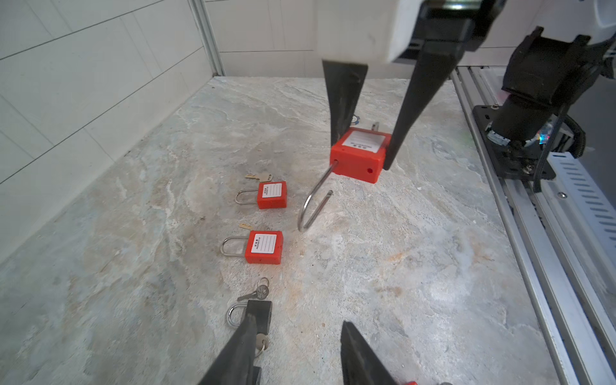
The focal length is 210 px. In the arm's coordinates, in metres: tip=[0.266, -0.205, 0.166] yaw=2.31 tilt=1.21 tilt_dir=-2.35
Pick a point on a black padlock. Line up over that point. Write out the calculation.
Black padlock: pixel (262, 308)
Spot straight below the gripper: (316, 375)
Gap right in the picture ≈ -0.057 m
Gap up in the picture ≈ 0.058 m
Picture right, in the arm's axes = (cos(yaw), sin(yaw)) = (cos(2.31), sin(2.31)) = (-0.674, 0.739)
Picture up, in the arm's axes = (-sin(yaw), cos(yaw)) = (-0.739, -0.674)
Move = gap right × picture right + gap up × picture up = -0.057 × (-0.674, 0.739) + 0.058 × (-0.739, -0.674) = (-0.004, -0.081) m
Target = tip + move = (0.266, -0.205) + (-0.004, -0.081) = (0.262, -0.286) m
Distance to move = √((-0.004)² + (-0.081)²) = 0.081 m
Lined up before the move (within 0.02 m)? 0.081 ≥ 0.02, so no
